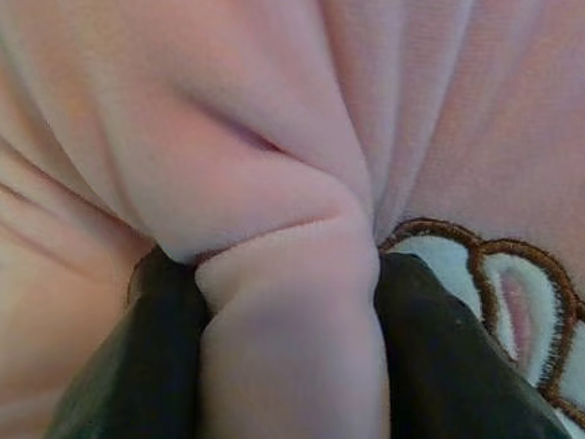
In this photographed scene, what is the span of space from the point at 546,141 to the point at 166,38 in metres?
0.06

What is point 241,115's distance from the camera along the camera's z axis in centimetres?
7.0

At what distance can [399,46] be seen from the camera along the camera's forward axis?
78mm

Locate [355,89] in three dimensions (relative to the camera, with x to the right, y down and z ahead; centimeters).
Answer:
(0.9, -1.8, 8.0)

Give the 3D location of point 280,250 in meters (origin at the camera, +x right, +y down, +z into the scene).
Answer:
(-0.002, 0.004, 0.070)

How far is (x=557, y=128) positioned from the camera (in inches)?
3.46

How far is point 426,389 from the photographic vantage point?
0.203ft

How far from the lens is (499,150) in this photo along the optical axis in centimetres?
9.0

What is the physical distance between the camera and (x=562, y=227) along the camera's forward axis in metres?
0.09

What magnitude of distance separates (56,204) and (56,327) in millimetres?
23

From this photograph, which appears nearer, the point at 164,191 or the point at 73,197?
the point at 164,191

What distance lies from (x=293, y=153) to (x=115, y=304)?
0.05m

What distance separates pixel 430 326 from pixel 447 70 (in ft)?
0.12

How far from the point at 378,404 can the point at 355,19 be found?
4.9 cm

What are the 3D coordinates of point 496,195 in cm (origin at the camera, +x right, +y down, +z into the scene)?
(3.3, -0.4, 9.2)

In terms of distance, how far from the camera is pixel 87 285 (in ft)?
0.33

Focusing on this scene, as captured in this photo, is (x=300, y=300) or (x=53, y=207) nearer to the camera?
(x=300, y=300)

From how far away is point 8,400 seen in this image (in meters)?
0.10

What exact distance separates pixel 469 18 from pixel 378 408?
0.06 metres

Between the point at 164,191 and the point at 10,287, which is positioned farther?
the point at 10,287

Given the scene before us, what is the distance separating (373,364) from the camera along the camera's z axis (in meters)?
0.07
